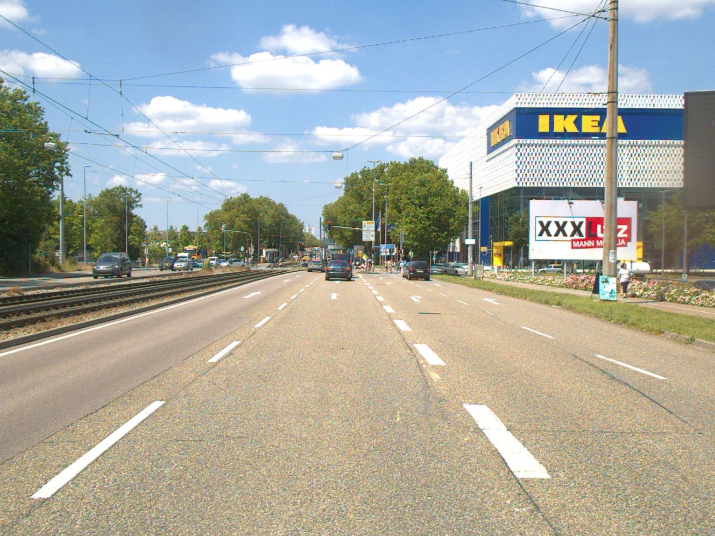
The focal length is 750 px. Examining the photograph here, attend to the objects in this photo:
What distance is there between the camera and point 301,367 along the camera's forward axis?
1063cm

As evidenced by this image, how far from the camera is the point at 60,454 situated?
588cm

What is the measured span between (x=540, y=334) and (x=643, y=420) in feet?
31.2

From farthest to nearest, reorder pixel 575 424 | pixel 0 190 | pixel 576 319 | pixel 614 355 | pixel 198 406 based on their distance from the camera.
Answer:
pixel 0 190 > pixel 576 319 > pixel 614 355 > pixel 198 406 > pixel 575 424

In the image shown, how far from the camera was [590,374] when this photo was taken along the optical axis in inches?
411

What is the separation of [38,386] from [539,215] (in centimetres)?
5075

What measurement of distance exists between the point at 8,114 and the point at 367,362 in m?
58.3

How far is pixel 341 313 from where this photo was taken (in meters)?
21.4

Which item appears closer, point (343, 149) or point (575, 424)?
point (575, 424)

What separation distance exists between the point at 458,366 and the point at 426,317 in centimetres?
995

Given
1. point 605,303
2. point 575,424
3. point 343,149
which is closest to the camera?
point 575,424

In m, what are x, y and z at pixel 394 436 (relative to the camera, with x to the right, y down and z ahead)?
(0.33, 1.43, 6.71)

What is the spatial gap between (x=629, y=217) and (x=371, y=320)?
42023 millimetres

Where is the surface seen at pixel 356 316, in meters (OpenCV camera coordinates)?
(-0.04, 1.25, 20.56)

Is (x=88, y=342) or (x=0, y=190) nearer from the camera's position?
(x=88, y=342)

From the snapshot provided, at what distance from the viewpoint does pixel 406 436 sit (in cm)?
664

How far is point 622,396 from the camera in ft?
29.4

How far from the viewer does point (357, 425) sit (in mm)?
6989

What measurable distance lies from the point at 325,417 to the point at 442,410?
49.1 inches

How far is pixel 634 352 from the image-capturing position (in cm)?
1381

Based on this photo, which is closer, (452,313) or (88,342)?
(88,342)

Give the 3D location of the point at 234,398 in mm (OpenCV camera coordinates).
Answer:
(-1347, 1360, 8279)

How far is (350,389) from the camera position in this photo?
8.89 metres
